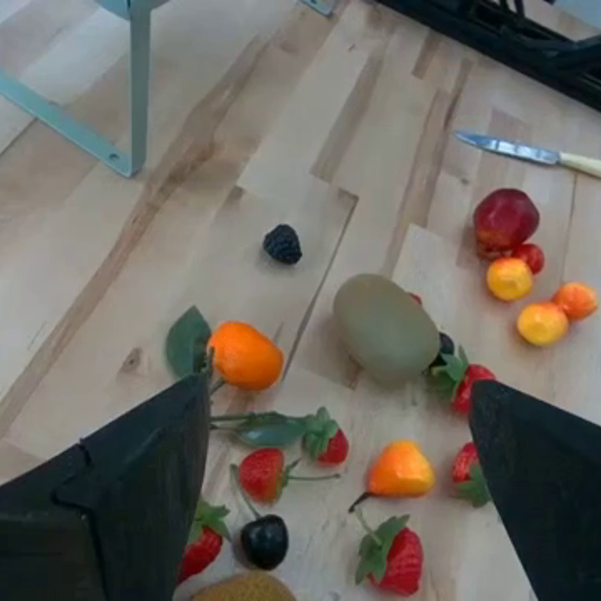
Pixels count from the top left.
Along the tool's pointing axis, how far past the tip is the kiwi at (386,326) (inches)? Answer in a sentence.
In the gripper's forward direction, the gap from the tips to the kiwi at (386,326) measures 7.8 in.
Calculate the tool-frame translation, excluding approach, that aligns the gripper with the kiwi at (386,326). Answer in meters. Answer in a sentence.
The gripper should go 0.044 m to the right and 0.065 m down.
